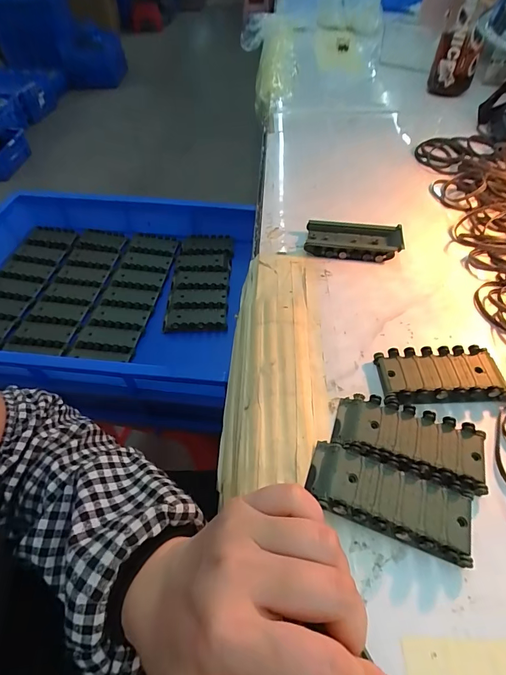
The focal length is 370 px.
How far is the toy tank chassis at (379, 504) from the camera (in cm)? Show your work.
Edges: (309, 467), (470, 535)
Physical size ≈ 10.8 cm
Size in the image = sqrt((470 - 309)^2 + (535 - 467)^2) = 175 px
Distance from the camera = focal length * physical size / size in the image = 370 * 10.8 / 175 = 22.8 cm
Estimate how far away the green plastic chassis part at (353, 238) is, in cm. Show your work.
Edges: (305, 240), (404, 245)
Physical size ≈ 10.6 cm
Size in the image = sqrt((404 - 305)^2 + (245 - 240)^2) = 99 px
Distance from the camera = focal length * physical size / size in the image = 370 * 10.6 / 99 = 39.6 cm
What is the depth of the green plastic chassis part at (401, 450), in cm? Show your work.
Edges: (337, 409), (484, 466)
Physical size ≈ 10.8 cm
Size in the image = sqrt((484 - 337)^2 + (466 - 409)^2) = 158 px
Distance from the camera = focal length * physical size / size in the image = 370 * 10.8 / 158 = 25.3 cm
